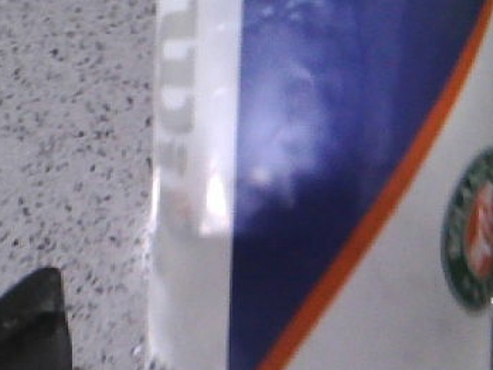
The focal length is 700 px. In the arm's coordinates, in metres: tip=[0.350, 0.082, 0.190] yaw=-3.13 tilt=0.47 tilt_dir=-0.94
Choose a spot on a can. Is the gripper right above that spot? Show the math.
Can: pixel (330, 136)
Spot straight below the gripper: (306, 306)
Offset right in the image ≈ 0.005 m
Offset up in the image ≈ 0.029 m
Image right, in the arm's axes = (cos(yaw), sin(yaw)) = (cos(-3.13), sin(-3.13)) = (-1.000, -0.012)
Image up, in the arm's axes = (-sin(yaw), cos(yaw)) = (0.012, -1.000)
Move = offset right · image right + offset up · image up = 0.005 · (-1.000, -0.012) + 0.029 · (0.012, -1.000) = (-0.005, -0.029) m
New position = tip + move = (0.350, 0.082) + (-0.005, -0.029) = (0.345, 0.053) m
Distance to move = √((-0.005)² + (-0.029)²) = 0.029 m
Lined up (within 0.02 m)? 0.029 ≥ 0.02, so no
